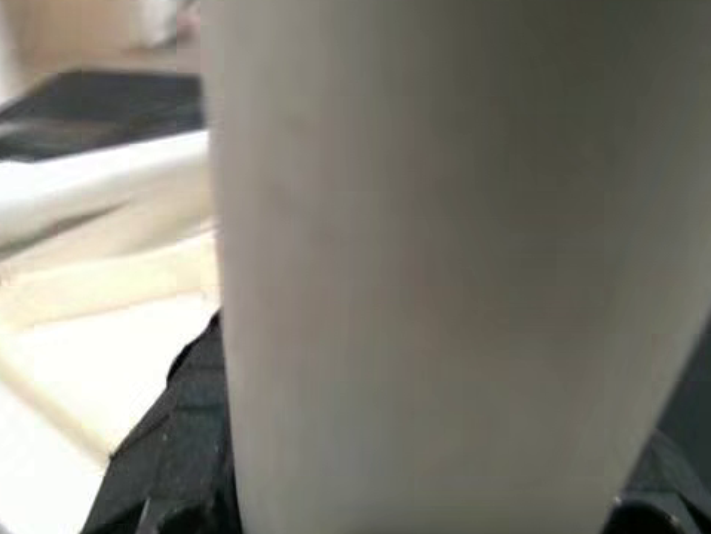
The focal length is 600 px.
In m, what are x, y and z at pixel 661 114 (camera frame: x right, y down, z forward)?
(0.021, -0.010, 0.042)

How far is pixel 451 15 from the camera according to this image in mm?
39

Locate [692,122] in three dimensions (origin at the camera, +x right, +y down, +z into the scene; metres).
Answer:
(0.023, -0.010, 0.043)

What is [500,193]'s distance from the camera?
0.044 meters

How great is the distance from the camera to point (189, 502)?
56mm

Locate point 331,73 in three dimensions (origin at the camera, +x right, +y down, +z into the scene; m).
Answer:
(-0.002, -0.014, 0.043)

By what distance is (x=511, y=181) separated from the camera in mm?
44

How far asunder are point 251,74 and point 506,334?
29mm

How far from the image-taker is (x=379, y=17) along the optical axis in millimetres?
40

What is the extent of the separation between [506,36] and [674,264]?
0.077ft

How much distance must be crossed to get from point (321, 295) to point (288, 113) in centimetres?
1.6

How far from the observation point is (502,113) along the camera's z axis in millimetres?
42

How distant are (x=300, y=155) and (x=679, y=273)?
0.105 feet

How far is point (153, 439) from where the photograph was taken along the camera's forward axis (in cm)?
6.4

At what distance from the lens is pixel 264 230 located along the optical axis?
0.051 meters

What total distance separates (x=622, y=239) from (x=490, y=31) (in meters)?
0.019

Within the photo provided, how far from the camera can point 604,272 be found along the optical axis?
48 mm

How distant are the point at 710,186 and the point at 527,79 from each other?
17mm
